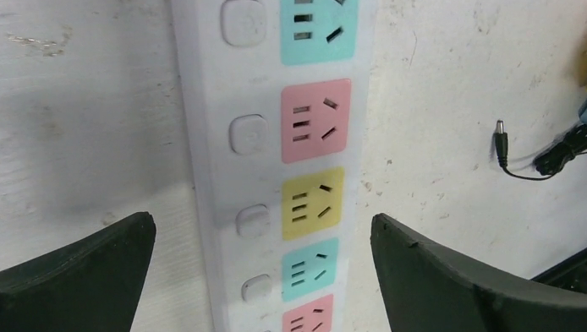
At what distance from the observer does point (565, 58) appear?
290 mm

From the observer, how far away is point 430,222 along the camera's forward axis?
11.38 inches

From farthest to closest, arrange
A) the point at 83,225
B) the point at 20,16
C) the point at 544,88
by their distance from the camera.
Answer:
the point at 544,88 > the point at 83,225 > the point at 20,16

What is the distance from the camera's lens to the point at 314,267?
0.645 ft

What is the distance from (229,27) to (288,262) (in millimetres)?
115

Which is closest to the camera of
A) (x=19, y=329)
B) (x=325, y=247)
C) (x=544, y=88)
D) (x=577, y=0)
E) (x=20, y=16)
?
(x=19, y=329)

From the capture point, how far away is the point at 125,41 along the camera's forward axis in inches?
5.44

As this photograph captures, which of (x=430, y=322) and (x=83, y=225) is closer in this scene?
(x=430, y=322)

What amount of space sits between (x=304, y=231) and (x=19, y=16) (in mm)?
143

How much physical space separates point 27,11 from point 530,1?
10.90 inches

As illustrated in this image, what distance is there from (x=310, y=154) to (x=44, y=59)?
10.9cm

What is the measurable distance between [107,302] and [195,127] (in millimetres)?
70

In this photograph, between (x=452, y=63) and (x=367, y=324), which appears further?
(x=367, y=324)

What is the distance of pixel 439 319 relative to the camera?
87 millimetres

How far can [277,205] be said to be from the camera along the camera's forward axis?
167mm

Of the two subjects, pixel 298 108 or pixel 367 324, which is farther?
pixel 367 324

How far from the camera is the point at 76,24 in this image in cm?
12.8

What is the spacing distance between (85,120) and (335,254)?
0.139 meters

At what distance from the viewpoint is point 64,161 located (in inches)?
5.64

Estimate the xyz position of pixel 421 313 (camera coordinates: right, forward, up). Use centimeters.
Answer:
(3.4, 9.8, -3.9)

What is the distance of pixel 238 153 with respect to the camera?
0.147 meters

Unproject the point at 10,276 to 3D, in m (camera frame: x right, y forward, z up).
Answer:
(-0.065, 0.079, -0.025)

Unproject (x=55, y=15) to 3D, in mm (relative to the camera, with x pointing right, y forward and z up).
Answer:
(-83, 124, 53)
